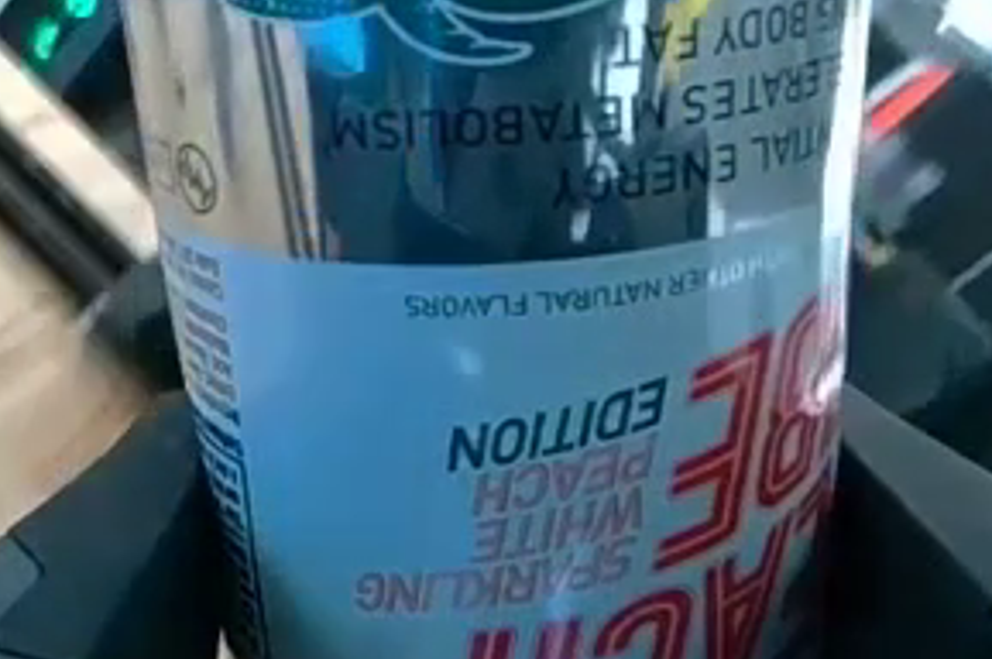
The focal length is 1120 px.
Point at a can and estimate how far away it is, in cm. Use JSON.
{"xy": [506, 183], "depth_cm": 6.5}
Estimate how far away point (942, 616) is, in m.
0.06
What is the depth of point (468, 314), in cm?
6.7
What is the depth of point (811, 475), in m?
0.08
